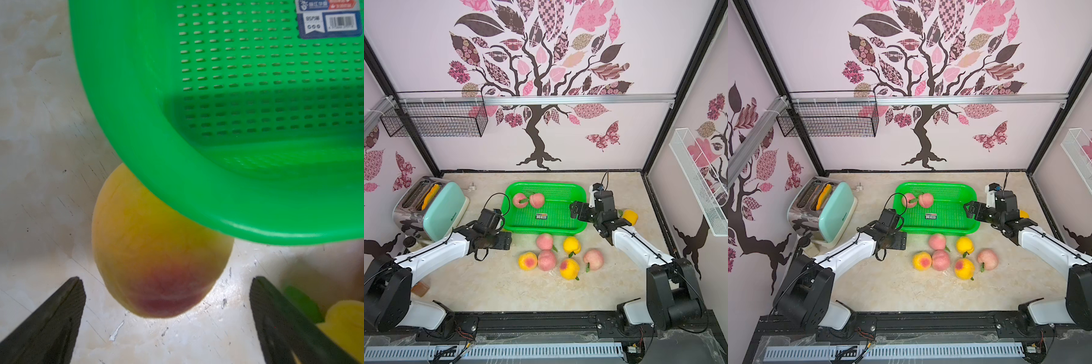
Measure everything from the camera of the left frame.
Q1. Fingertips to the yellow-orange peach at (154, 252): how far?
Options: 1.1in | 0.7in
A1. 1.1in

